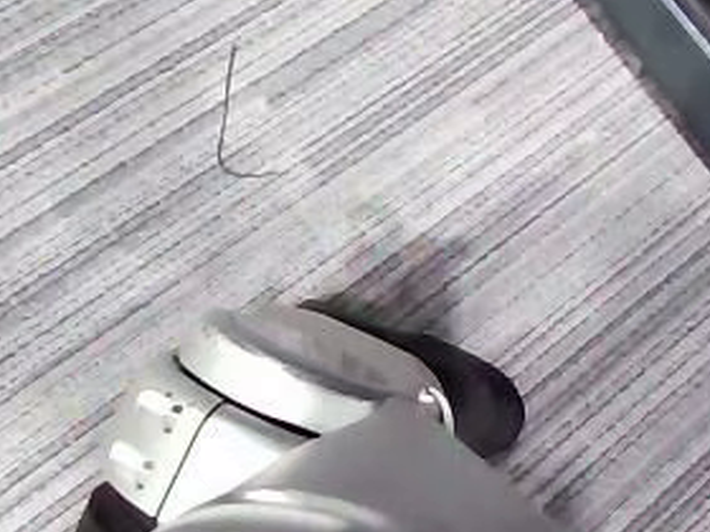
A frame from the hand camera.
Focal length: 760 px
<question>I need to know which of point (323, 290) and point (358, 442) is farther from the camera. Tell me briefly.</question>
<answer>Of point (323, 290) and point (358, 442), the camera is farther from point (323, 290).</answer>
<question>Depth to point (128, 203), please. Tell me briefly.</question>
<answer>Point (128, 203) has a depth from the camera of 60.6cm.</answer>
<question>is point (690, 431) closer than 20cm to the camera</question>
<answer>nope</answer>
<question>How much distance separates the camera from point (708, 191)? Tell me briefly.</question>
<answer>The range from the camera to point (708, 191) is 57.0cm.</answer>
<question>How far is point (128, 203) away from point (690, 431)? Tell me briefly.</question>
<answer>The distance separating point (128, 203) and point (690, 431) is roughly 44.5cm.</answer>
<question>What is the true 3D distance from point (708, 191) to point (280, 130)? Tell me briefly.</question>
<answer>The estimated distance from point (280, 130) to point (708, 191) is 34.0cm.</answer>
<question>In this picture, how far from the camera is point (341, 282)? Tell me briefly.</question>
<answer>Point (341, 282) is at a depth of 58.9cm.</answer>
